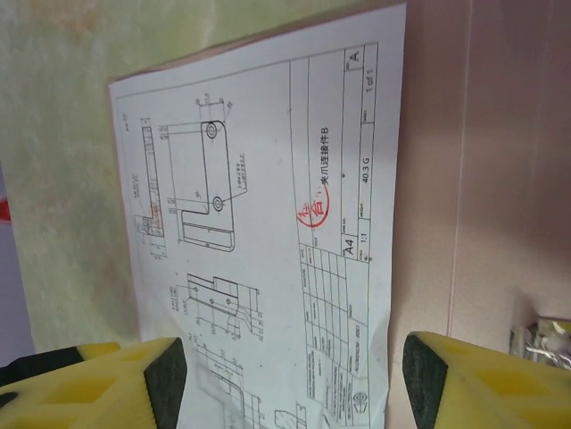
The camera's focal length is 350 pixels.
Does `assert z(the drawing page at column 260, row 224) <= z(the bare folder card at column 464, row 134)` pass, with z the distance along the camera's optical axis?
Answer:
no
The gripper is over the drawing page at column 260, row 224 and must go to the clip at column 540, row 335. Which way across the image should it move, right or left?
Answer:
right
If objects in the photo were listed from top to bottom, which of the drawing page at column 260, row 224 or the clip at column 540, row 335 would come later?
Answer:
the clip
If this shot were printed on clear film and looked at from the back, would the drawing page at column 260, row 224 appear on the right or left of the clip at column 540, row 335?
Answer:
right
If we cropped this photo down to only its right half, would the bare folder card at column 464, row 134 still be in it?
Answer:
yes
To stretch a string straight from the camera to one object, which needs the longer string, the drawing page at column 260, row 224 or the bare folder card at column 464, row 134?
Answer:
the drawing page
